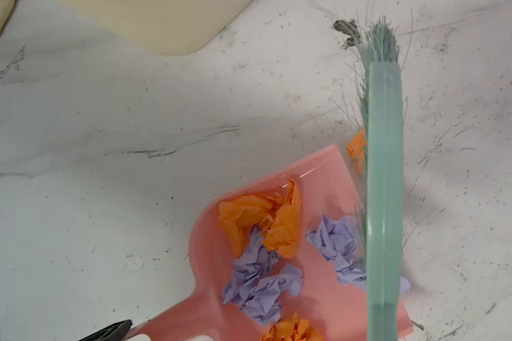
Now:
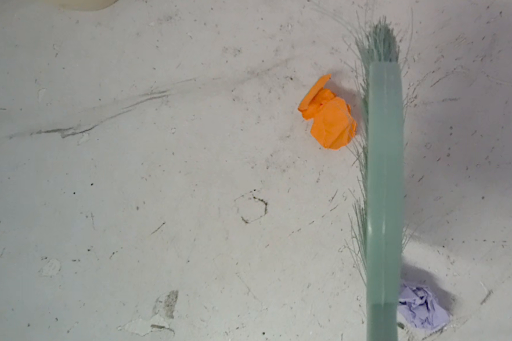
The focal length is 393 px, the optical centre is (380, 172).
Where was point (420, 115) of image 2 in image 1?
[444, 160]
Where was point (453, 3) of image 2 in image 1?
[473, 71]
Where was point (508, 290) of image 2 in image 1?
[509, 304]
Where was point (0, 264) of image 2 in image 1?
[91, 259]
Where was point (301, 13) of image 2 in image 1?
[351, 71]
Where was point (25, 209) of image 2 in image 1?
[114, 215]
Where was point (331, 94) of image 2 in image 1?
hidden
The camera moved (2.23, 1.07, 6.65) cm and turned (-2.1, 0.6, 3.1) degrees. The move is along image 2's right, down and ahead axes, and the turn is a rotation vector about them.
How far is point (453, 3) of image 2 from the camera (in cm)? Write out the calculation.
Same point in image 1: (473, 71)
Lens distortion: small, but non-square pixels can throw off triangulation
Depth ≈ 26.9 cm
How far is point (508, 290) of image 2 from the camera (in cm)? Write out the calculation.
Same point in image 1: (509, 304)
Lens distortion: small, but non-square pixels can throw off triangulation
Depth ≈ 24.1 cm
